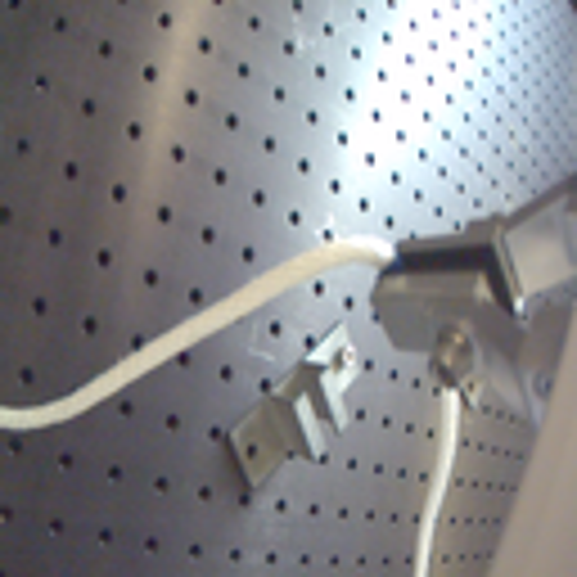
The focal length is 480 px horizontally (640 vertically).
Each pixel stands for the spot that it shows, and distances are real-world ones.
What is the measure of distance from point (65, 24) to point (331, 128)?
0.529ft

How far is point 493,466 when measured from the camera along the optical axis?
1.272 ft

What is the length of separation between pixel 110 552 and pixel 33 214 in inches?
4.90

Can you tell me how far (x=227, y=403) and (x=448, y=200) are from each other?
0.210m

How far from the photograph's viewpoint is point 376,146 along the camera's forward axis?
0.305 m

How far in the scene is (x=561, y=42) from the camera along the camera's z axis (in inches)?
19.76

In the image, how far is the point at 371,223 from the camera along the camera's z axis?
0.989ft

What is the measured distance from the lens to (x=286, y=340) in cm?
26.3

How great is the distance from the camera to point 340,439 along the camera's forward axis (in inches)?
11.22

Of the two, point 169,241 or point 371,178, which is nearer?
point 169,241

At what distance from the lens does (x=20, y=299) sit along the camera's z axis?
184mm

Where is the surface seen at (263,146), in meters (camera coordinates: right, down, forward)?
(-0.016, -0.060, 0.256)

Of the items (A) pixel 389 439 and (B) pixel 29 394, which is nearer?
(B) pixel 29 394

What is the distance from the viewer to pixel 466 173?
0.364m

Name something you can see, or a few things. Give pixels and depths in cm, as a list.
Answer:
- narrow bent-metal bracket (299, 407): 23.3 cm

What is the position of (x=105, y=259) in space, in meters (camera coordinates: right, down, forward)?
(-0.091, -0.012, 0.219)

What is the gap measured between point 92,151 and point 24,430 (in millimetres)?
100

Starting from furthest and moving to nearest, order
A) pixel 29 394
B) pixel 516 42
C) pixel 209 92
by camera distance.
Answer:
pixel 516 42
pixel 209 92
pixel 29 394
